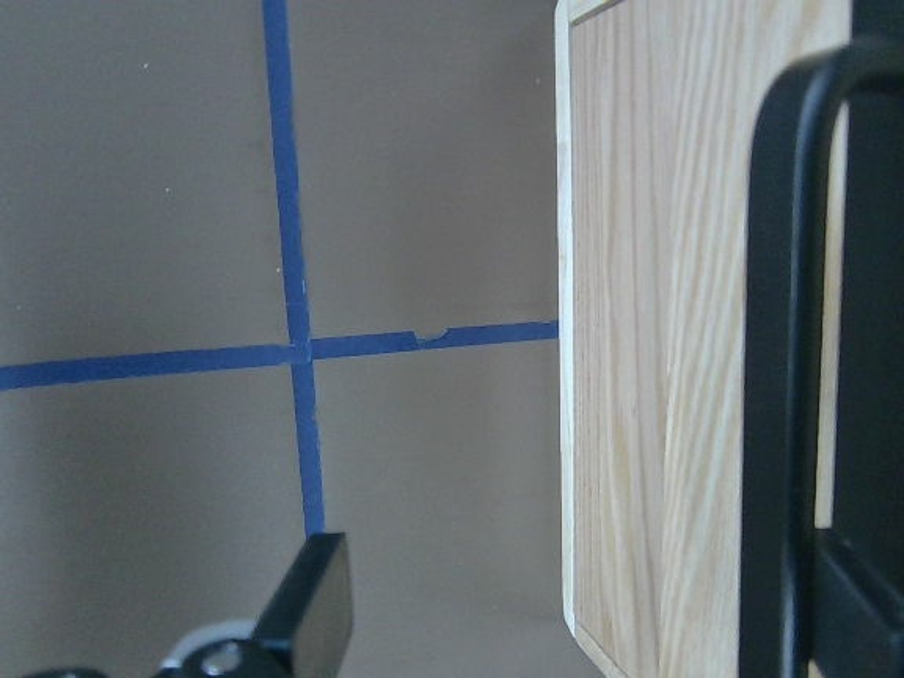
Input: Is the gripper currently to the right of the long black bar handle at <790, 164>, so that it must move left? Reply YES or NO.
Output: NO
